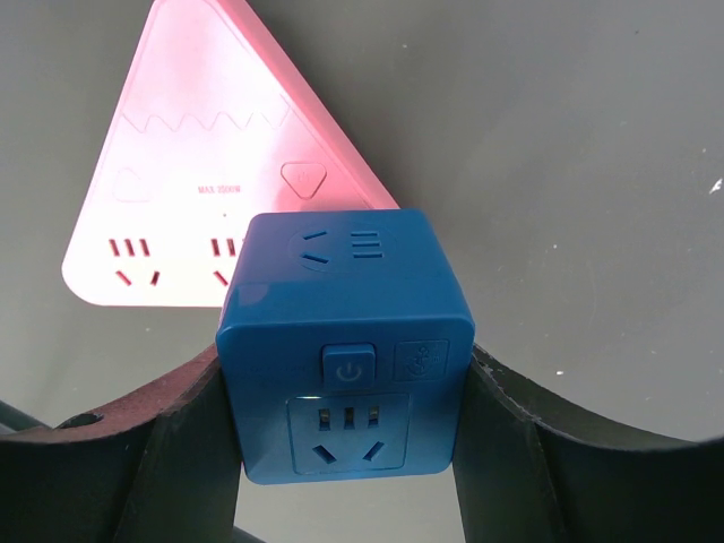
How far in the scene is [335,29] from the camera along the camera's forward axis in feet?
0.573

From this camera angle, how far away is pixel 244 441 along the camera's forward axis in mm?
113

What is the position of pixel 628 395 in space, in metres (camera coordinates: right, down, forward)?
(0.135, 0.061, 0.222)

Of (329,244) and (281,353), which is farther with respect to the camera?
(329,244)

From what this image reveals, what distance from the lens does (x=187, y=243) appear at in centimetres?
17.0

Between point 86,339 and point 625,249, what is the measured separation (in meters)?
0.268

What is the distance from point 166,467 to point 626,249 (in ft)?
0.659

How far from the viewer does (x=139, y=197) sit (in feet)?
0.530

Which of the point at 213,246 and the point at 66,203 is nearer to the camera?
the point at 213,246

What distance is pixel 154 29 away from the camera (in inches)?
5.26

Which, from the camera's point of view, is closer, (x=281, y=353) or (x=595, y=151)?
(x=281, y=353)

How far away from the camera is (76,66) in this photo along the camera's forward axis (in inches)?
7.27

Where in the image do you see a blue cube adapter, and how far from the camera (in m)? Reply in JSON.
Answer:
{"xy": [345, 339], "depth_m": 0.099}

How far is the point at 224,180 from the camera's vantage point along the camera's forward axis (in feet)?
0.513

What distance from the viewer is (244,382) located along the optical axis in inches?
4.08

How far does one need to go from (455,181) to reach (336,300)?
0.111 metres

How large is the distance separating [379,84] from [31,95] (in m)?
0.151

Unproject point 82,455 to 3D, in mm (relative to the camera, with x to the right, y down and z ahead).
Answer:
(-33, 21, 52)
